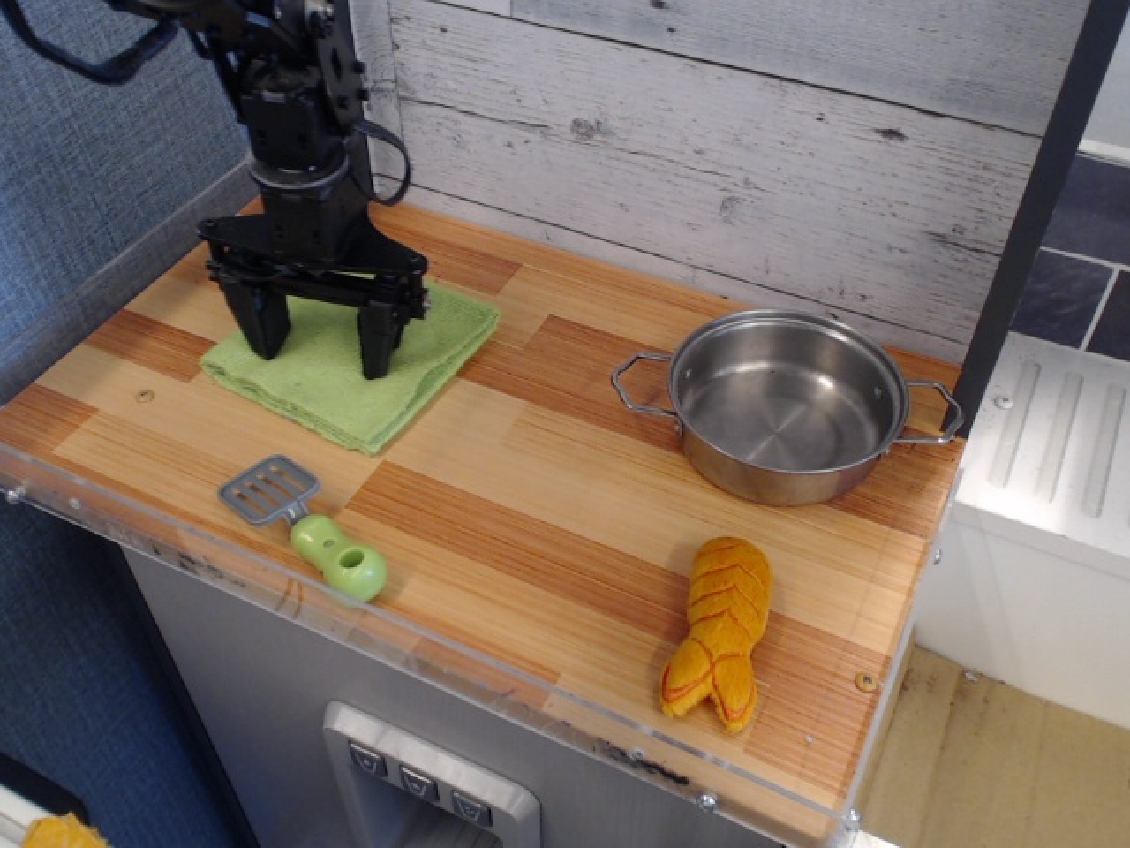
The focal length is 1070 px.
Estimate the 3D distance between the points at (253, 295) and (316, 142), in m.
0.093
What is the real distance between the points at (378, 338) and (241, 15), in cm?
17.2
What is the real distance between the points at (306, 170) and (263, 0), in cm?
8.9
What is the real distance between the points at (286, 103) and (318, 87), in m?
0.014
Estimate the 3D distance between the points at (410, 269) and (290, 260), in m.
0.051
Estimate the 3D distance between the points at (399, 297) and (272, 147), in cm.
8.6
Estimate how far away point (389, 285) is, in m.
0.466
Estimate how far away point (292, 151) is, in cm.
41.5
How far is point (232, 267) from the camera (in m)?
0.474
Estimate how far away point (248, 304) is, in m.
0.480
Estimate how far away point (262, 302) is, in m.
0.485
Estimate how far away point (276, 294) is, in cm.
50.0
